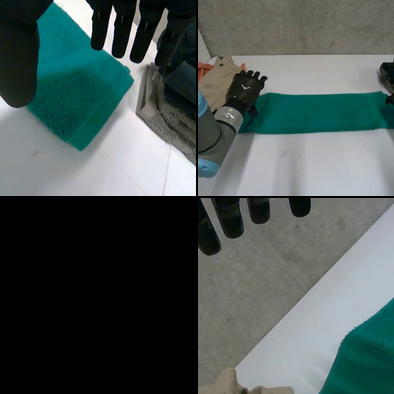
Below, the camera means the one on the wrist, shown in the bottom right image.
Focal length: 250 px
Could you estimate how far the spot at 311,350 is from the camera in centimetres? about 39.8 cm
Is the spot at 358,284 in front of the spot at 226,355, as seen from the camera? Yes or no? yes
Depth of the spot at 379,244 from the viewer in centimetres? about 56.6 cm
